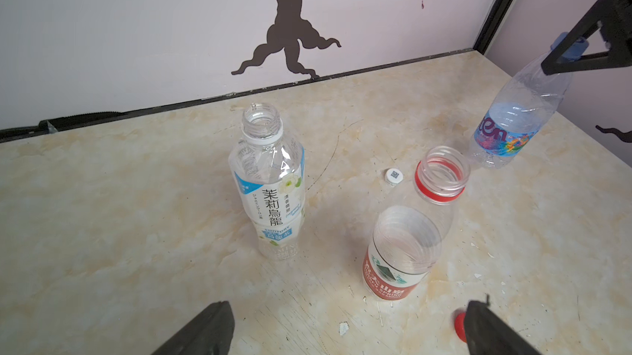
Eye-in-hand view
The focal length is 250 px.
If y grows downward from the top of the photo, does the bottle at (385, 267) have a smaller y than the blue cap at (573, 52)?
No

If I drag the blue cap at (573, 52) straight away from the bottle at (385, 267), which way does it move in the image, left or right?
Right

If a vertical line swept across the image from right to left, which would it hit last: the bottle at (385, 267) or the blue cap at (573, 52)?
The bottle

